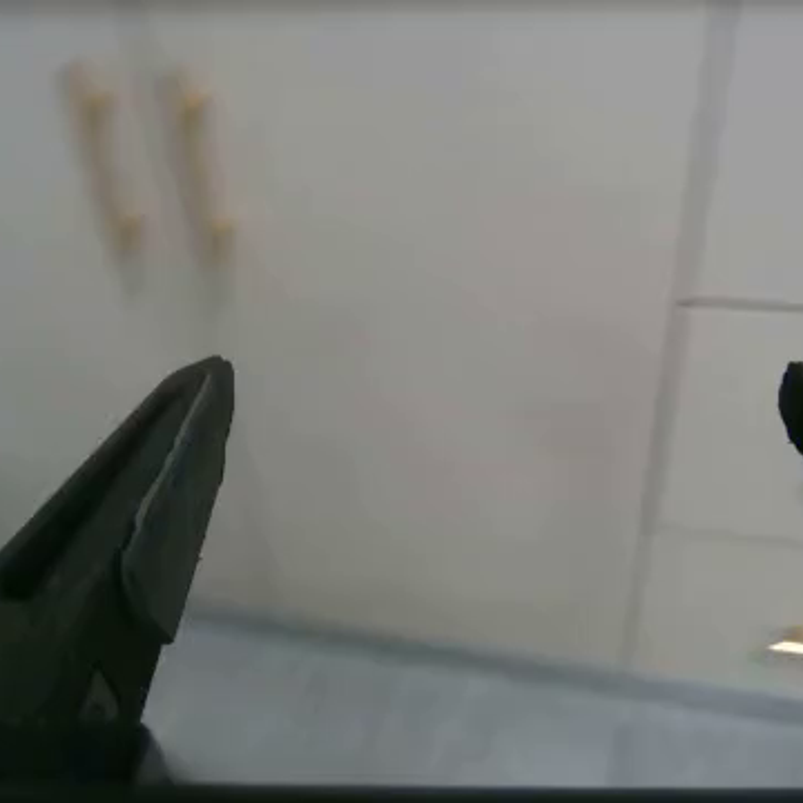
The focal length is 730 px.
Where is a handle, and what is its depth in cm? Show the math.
Position in the image: (92, 99)
Edges: (83, 64), (130, 250)
Span in the image = √((130 - 83)² + (250 - 64)²) = 192 px
Real span ≈ 14.9 cm
Distance from the camera = focal length · real span / span in the image = 730 · 14.9 / 192 = 56.7 cm
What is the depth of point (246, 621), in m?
0.948
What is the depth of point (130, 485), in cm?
9.2
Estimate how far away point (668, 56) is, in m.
0.463
